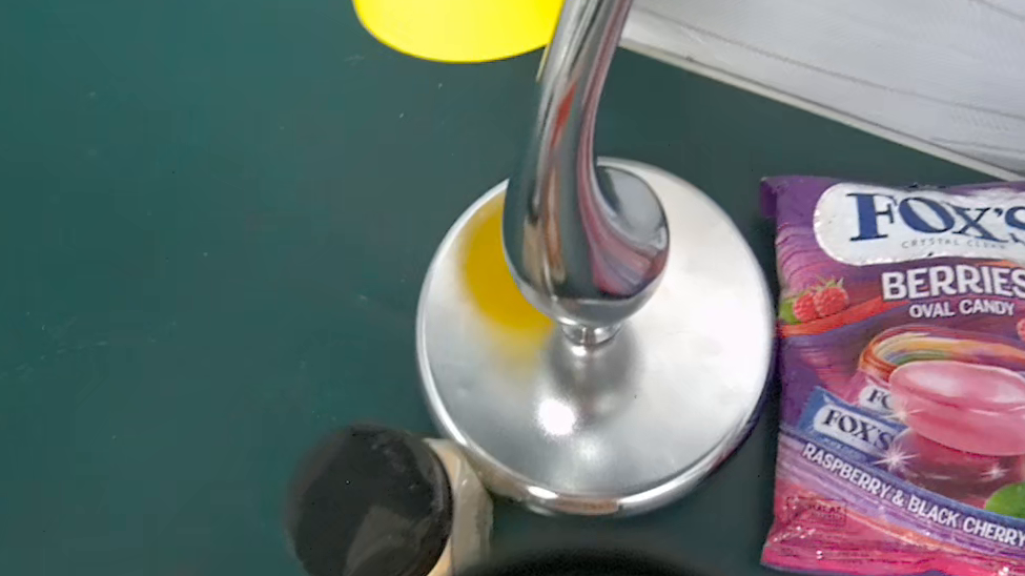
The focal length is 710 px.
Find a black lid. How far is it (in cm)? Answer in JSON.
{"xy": [370, 487], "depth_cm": 18.7}
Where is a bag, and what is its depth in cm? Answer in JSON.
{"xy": [959, 465], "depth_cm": 25.1}
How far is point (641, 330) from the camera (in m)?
0.283
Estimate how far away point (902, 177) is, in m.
0.319
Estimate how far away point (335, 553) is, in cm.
18.2
